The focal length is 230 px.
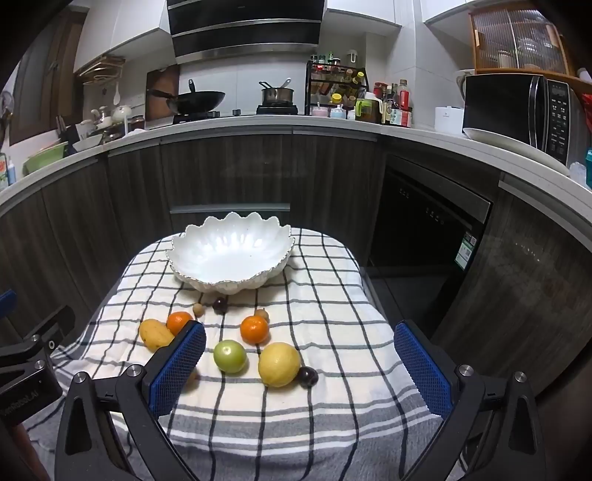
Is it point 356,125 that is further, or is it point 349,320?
point 356,125

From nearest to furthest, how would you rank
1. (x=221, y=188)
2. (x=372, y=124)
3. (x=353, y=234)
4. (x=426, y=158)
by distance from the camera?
(x=426, y=158) → (x=372, y=124) → (x=221, y=188) → (x=353, y=234)

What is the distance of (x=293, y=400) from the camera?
0.855ft

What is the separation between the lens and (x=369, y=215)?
3.422ft

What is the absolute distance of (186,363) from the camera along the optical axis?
83mm

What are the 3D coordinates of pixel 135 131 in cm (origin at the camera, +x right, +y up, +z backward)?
(-99.3, 75.0, -96.6)

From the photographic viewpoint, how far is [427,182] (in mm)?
587

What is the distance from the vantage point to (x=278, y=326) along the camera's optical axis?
37.6cm

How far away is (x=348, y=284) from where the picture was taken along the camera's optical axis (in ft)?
1.560

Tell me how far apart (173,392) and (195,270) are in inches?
17.95

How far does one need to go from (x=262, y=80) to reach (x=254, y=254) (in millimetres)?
1238

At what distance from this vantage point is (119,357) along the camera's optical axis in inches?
10.55

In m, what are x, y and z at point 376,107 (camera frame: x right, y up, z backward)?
(0.403, 0.766, -0.963)

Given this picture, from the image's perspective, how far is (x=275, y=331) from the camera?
366 millimetres

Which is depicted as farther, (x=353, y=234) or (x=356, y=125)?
(x=353, y=234)

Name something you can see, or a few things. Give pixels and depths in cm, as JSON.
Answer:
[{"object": "lemon", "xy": [278, 365], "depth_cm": 26.0}, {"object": "checked cloth", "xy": [333, 296], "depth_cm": 44.4}, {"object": "dark plum", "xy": [308, 376], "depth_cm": 27.4}, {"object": "glossy scalloped white bowl", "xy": [231, 252], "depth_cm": 55.9}]

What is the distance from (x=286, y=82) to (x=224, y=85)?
571mm

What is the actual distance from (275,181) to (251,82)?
0.816m
